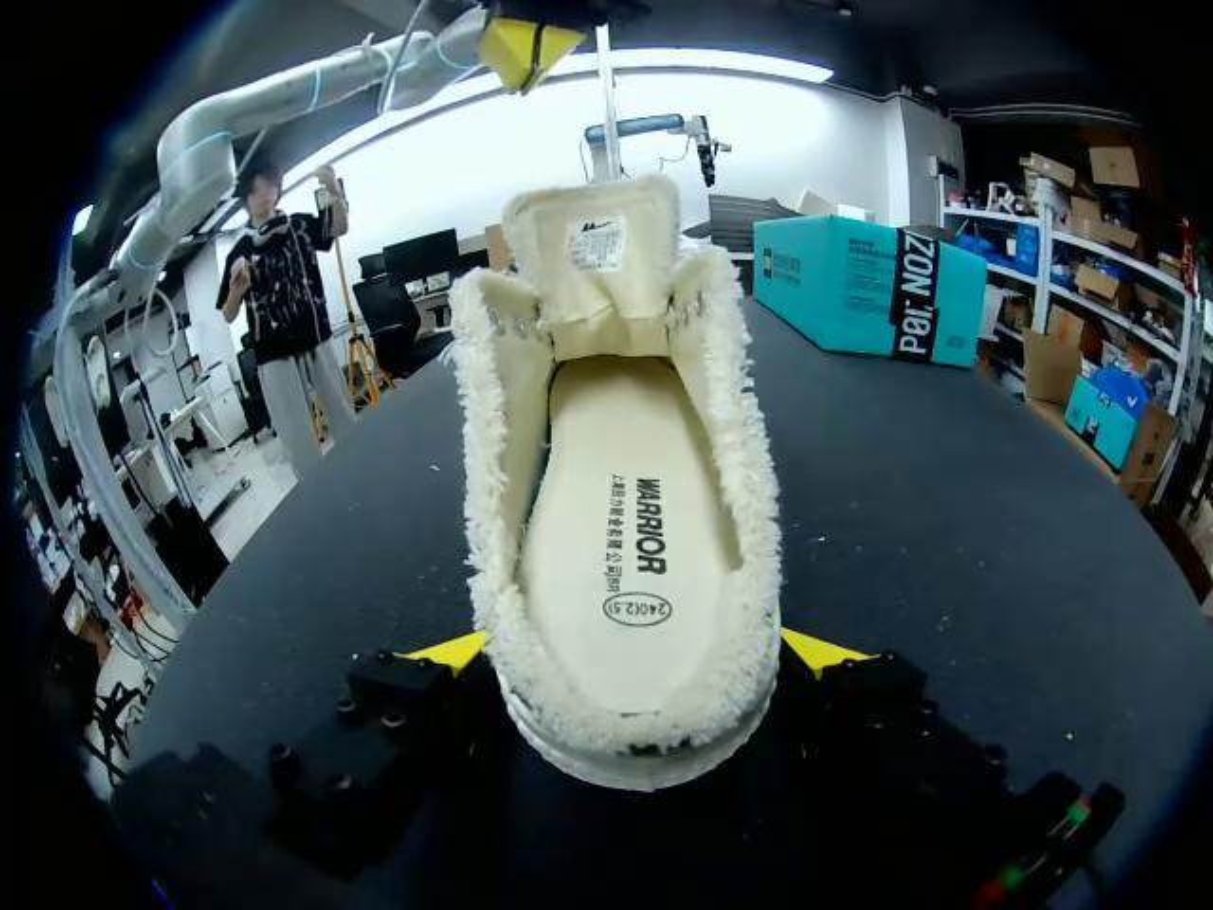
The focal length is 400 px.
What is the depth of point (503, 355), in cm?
11.1
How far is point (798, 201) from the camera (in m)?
2.53
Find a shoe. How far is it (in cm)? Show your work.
Pixel: (651, 601)
Endpoints: (467, 497), (774, 475)
Apparent size = √((774 − 467)² + (497 − 475)²) = 308 px
True size ≈ 7.2 cm
Distance = focal length × true size ÷ apparent size = 400 × 7.2 ÷ 308 = 9.4 cm
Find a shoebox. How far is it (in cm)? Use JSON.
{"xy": [857, 285], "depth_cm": 31.3}
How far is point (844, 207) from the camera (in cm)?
243.0
